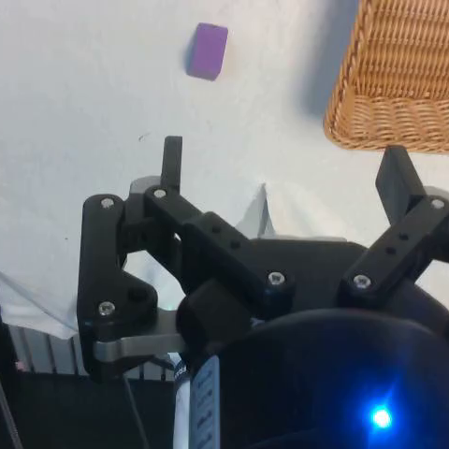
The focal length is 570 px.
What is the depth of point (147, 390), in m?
1.042
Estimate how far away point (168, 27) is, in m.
0.546
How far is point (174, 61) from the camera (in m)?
0.571
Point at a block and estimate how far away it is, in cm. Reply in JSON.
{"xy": [207, 50], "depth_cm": 54.0}
